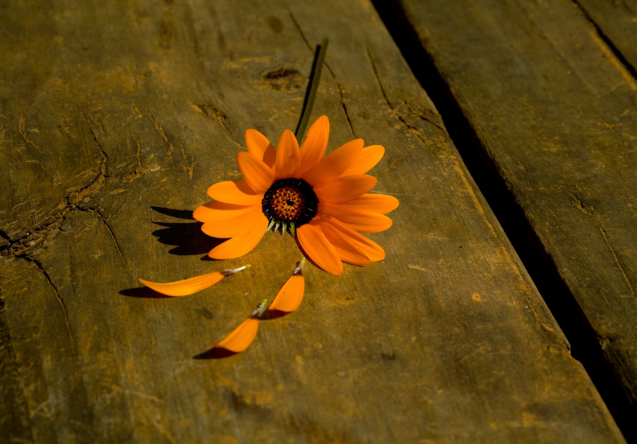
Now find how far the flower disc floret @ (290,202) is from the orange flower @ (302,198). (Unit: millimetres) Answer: roughly 4 millimetres
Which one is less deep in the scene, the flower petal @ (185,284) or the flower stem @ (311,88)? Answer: the flower petal
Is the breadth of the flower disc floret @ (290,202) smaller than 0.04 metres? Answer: yep
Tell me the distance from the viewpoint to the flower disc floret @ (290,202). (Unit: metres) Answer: roughly 0.254 metres
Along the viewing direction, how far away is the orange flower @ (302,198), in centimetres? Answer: roughly 25.4 centimetres
